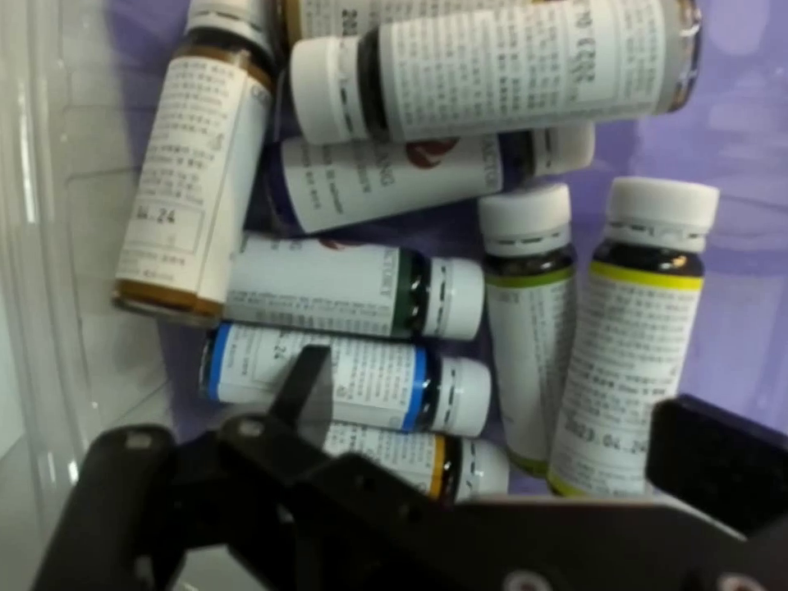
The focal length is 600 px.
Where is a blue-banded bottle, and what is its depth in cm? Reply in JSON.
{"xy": [372, 377], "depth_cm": 15.3}
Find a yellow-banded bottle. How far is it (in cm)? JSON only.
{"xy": [622, 353], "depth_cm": 13.6}
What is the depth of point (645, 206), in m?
0.13
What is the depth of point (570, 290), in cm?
14.9
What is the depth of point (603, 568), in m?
0.08
